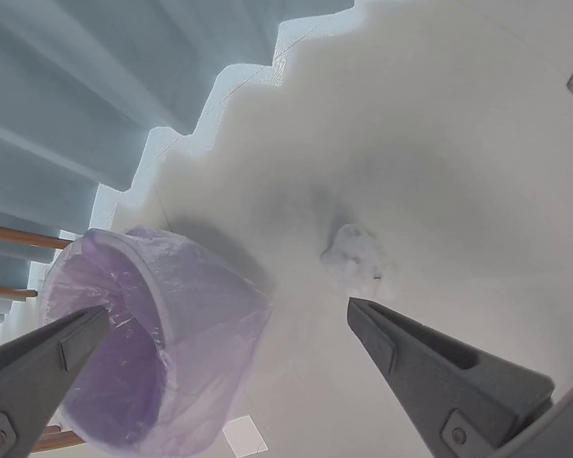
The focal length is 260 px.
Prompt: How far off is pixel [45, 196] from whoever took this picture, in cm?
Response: Close to 43.0 centimeters.

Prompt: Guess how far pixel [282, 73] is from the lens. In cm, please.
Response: The depth is 49.3 centimeters.

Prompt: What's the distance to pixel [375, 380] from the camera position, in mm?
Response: Looks like 369 millimeters.

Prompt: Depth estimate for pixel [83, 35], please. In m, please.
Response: Looks like 0.221 meters.

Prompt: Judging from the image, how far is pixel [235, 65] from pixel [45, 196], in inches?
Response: Best guess: 21.8 inches.

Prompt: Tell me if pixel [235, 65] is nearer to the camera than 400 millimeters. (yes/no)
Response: no

